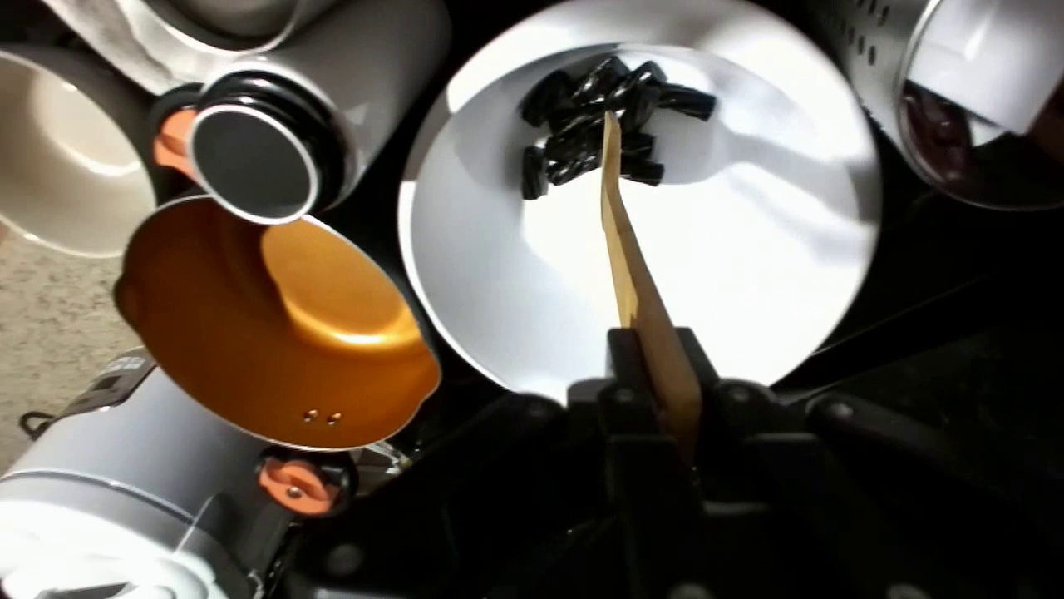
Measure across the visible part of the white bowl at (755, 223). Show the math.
Real span ≈ 26.2 cm
Edge pixels: (399, 215), (878, 174)
Span in the image = √((878 − 399)² + (215 − 174)²) = 481 px
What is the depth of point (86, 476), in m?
0.54
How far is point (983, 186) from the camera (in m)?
0.25
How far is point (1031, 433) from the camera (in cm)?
29.8
